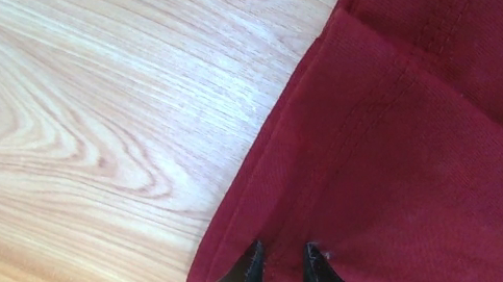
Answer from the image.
Question: From the jaws, how far left or right is the maroon cloth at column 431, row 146? Tell me briefly.
Answer: 2 inches right to line up with the maroon cloth.

